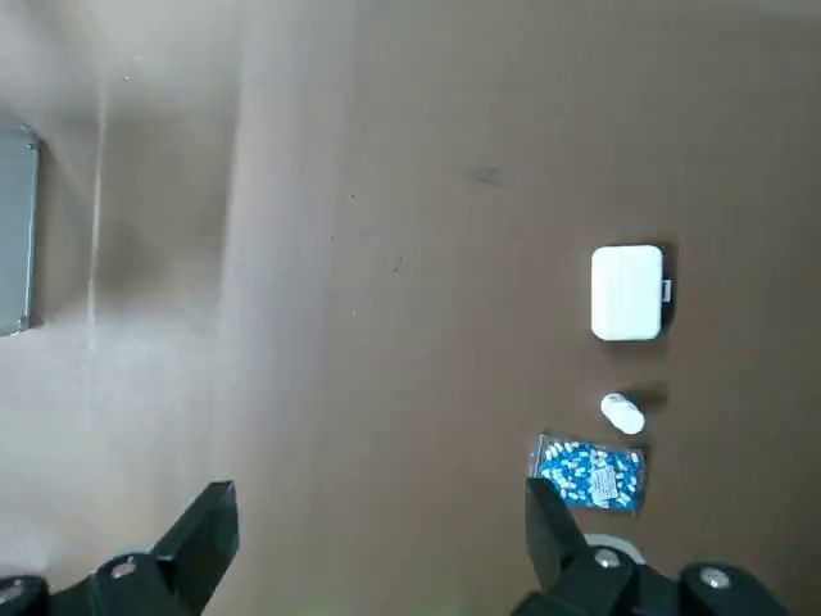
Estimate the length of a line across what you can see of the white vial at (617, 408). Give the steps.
True span ~ 5.9 cm
Edges: (605, 396), (639, 431)
Span in pixels = sqrt((639 - 605)**2 + (431 - 396)**2) = 49 px
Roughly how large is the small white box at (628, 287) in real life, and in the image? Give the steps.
True span ~ 10.6 cm
Edges: (628, 247), (628, 339)
Span in pixels = 339 - 247 = 92 px
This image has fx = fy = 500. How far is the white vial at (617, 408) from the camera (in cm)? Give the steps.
Distance from the camera = focal length * true span / span in pixels = 500 * 5.9 / 49 = 60.2 cm
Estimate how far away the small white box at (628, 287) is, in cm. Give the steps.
Distance from the camera = focal length * true span / span in pixels = 500 * 10.6 / 92 = 57.6 cm
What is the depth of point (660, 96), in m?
0.565
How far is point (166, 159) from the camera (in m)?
0.593
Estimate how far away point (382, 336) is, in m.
0.614
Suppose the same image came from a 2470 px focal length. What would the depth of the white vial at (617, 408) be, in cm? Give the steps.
Distance from the camera = focal length * true span / span in pixels = 2470 * 5.9 / 49 = 297.4 cm
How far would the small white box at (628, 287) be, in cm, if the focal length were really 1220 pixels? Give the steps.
Distance from the camera = focal length * true span / span in pixels = 1220 * 10.6 / 92 = 140.6 cm
